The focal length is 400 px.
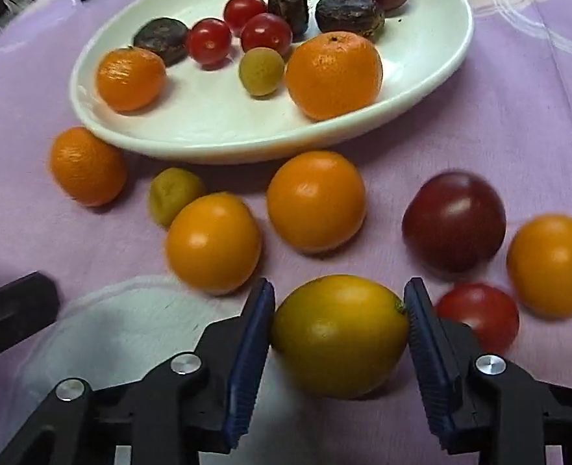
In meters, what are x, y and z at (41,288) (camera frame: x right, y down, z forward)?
(-0.083, 0.021, 0.117)

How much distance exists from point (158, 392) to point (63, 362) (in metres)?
0.11

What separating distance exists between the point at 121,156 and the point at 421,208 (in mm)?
143

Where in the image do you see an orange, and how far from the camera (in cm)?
(557, 265), 10.7 cm

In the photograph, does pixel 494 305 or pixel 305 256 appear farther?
pixel 305 256

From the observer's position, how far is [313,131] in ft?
0.48

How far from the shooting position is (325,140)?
0.15m

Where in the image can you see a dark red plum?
(455, 221)

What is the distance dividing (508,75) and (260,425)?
220 millimetres

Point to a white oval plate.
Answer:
(428,69)

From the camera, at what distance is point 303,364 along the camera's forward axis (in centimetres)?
11.1

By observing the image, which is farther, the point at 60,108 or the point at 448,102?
the point at 60,108

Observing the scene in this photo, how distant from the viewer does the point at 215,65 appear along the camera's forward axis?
0.774 feet

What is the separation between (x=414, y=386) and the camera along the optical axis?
0.12 meters

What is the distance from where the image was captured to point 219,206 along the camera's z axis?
14.5cm

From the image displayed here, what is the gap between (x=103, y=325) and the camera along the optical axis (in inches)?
6.27

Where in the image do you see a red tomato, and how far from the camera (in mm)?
[480,317], 111 mm

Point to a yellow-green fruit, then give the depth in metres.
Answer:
(337,333), 0.108 metres

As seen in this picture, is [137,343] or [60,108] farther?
[60,108]

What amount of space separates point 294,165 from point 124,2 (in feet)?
1.12

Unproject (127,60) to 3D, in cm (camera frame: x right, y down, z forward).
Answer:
(-9.2, -9.3, 19.9)

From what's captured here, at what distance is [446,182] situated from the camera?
0.13 metres
